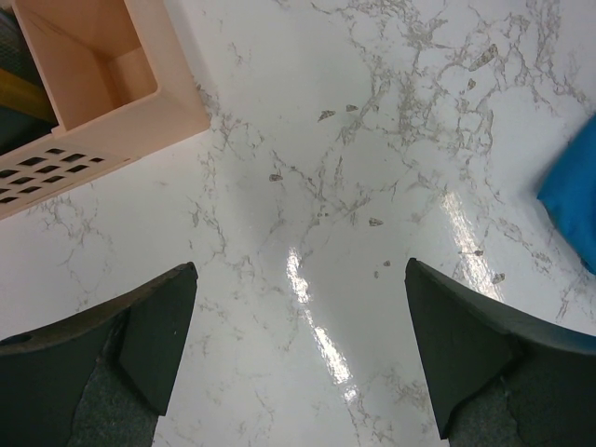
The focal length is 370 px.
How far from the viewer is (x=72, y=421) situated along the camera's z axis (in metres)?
0.070

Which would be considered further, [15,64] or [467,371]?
[15,64]

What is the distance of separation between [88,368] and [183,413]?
0.267 meters

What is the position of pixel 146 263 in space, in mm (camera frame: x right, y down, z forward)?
(-129, 31, 299)

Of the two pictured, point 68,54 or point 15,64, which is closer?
point 15,64

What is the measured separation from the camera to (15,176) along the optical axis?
0.241 meters

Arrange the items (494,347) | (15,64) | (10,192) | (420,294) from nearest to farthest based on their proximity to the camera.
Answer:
(494,347) < (420,294) < (15,64) < (10,192)

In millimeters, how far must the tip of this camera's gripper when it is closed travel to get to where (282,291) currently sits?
147

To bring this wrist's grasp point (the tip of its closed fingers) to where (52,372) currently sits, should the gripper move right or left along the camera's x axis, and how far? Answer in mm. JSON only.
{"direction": "left", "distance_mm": 43}

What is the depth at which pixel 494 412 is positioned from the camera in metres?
0.080

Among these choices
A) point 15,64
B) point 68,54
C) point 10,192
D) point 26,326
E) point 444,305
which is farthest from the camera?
point 26,326

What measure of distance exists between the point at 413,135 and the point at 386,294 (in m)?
0.125

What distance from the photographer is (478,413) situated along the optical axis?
8.8 cm

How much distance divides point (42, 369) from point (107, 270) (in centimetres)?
26.7

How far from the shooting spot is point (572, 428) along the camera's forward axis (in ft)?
0.199

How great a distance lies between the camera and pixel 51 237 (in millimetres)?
304

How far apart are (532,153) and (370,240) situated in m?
0.139

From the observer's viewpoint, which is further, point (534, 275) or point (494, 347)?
point (534, 275)

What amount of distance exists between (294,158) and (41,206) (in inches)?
8.54

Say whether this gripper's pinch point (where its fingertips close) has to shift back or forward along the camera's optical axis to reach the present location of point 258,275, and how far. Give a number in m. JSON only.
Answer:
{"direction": "forward", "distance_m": 0.143}

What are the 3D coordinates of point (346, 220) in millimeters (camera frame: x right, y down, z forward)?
(34, -4, 286)

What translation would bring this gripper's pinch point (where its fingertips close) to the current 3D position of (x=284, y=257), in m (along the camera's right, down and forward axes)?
(-0.013, 0.007, 0.141)

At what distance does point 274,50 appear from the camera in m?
0.285

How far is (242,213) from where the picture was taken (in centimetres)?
29.2

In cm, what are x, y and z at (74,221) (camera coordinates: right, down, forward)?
(-19.0, -0.3, 30.2)

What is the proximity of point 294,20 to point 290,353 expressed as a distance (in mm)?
264

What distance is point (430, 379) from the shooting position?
0.395 ft
